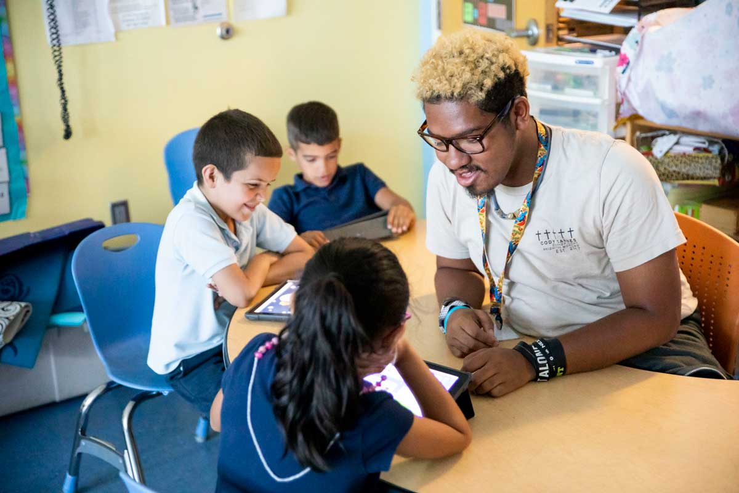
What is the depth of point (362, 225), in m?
2.267
